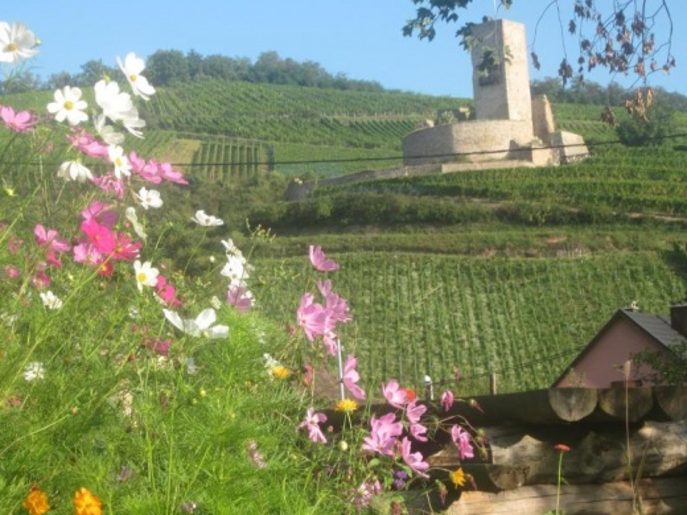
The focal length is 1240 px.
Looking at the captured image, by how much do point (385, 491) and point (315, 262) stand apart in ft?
1.70

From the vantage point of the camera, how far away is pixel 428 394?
418cm

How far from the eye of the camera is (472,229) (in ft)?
178

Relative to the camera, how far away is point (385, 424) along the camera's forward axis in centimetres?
255

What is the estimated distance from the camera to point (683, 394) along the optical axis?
11.4 ft

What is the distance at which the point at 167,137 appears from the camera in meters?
75.8

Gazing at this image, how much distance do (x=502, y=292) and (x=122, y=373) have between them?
4009 cm

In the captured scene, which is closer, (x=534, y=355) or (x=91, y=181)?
(x=91, y=181)

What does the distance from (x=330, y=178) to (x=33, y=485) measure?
228 ft

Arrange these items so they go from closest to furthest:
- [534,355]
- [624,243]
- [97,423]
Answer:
[97,423] → [534,355] → [624,243]

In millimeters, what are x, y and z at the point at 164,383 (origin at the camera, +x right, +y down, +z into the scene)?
(-339, 239, 2334)

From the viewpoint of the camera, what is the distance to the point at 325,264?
2.72 meters

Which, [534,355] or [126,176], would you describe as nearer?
[126,176]

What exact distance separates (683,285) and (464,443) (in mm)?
37697

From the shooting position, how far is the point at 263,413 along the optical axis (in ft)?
7.17

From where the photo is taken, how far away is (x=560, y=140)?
72.1 metres

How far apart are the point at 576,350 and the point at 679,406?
31257mm

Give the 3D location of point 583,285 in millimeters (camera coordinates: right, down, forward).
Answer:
(7899, 936, 41046)

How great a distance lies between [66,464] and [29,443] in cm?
12

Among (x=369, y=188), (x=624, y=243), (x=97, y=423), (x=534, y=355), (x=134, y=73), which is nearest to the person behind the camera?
(x=97, y=423)

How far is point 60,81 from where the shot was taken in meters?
2.57

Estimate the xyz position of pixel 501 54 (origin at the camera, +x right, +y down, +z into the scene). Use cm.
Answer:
(69, -89, 544)

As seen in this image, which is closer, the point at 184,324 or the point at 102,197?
the point at 184,324
